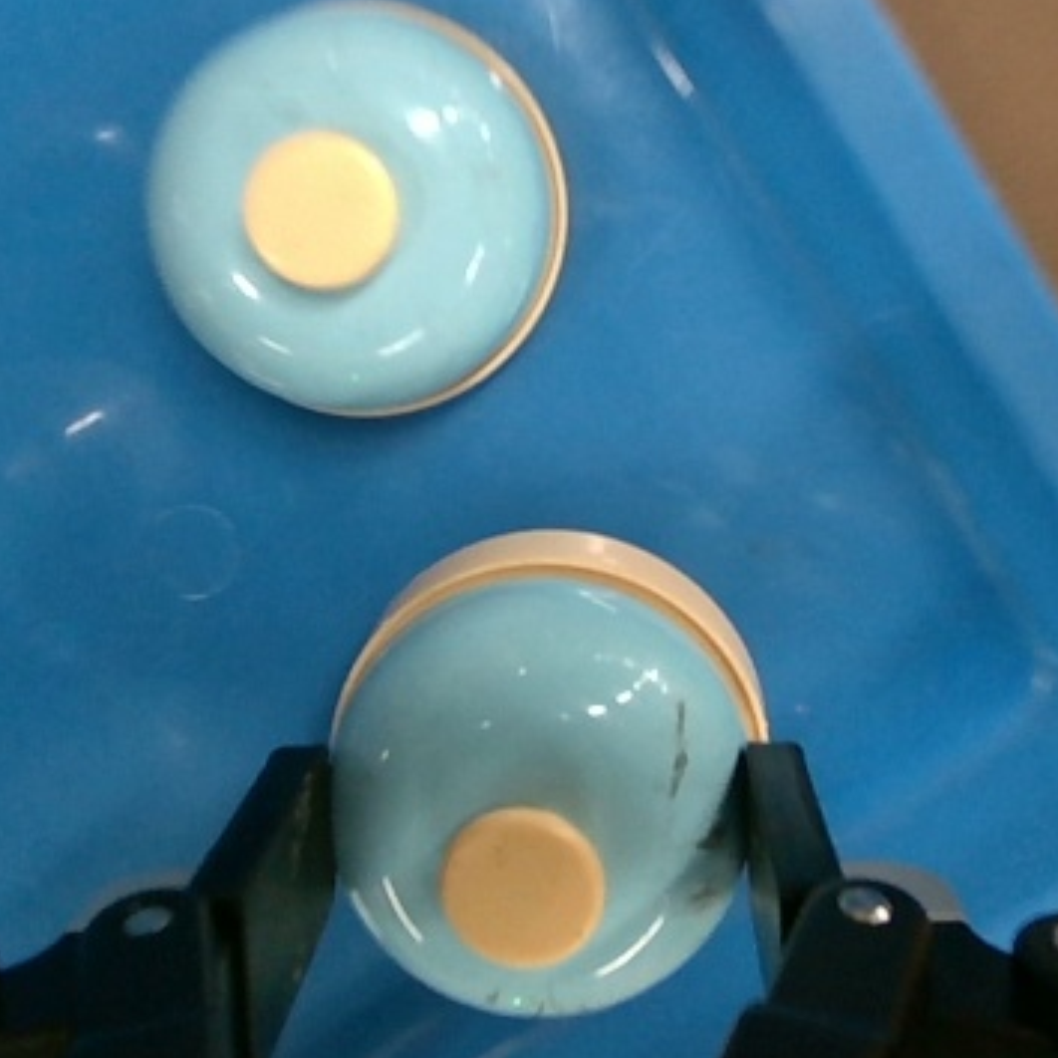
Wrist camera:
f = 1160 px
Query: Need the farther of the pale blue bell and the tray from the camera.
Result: The tray.
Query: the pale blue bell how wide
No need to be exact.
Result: 5 cm.
